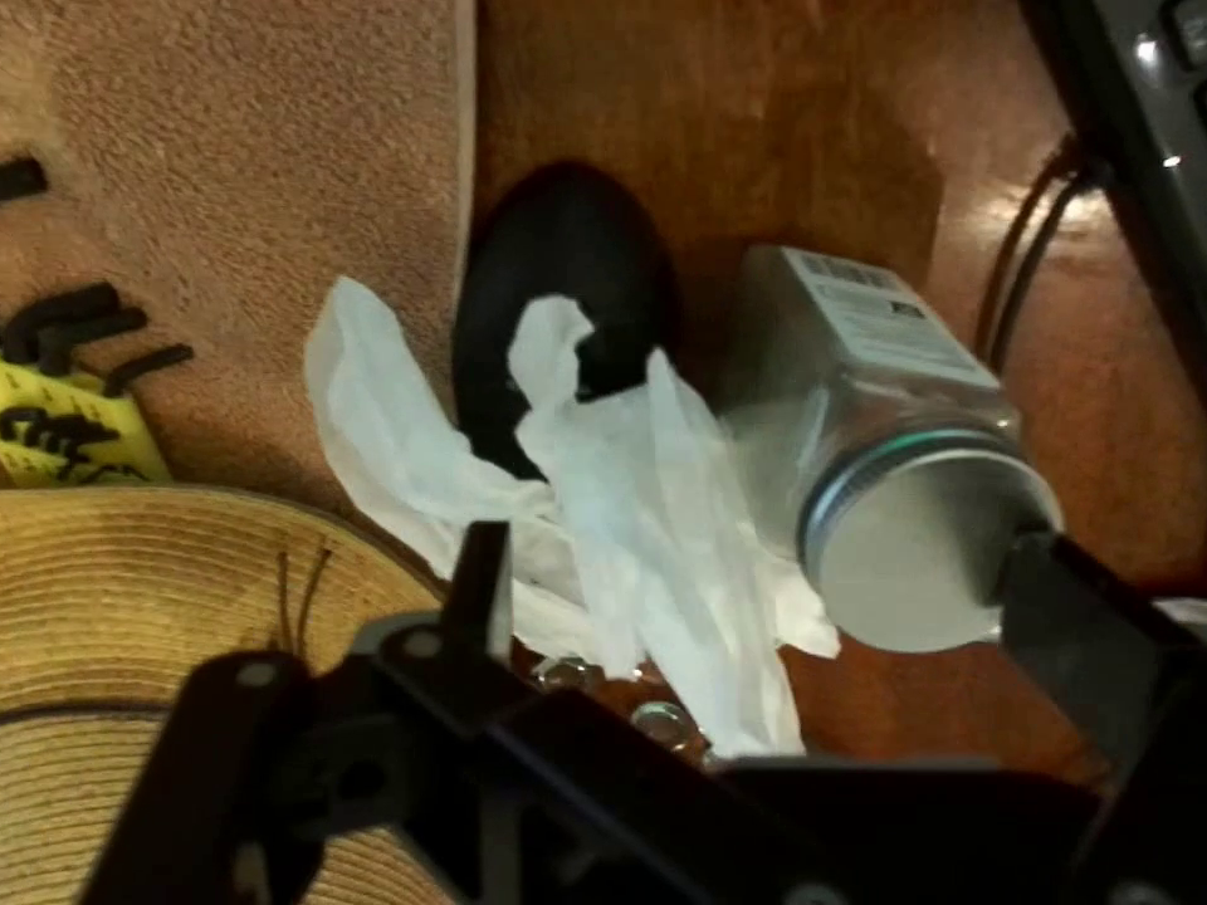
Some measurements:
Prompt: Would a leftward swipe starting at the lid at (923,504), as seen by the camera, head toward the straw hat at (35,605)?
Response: yes

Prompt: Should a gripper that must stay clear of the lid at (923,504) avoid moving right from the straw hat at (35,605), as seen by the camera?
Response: yes

